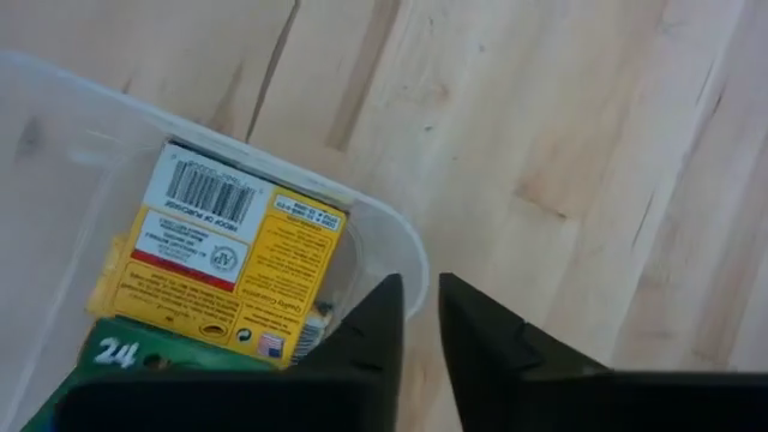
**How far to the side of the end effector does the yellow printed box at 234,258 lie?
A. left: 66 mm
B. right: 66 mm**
A

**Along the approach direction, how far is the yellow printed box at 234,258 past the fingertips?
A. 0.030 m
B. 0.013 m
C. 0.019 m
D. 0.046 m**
A

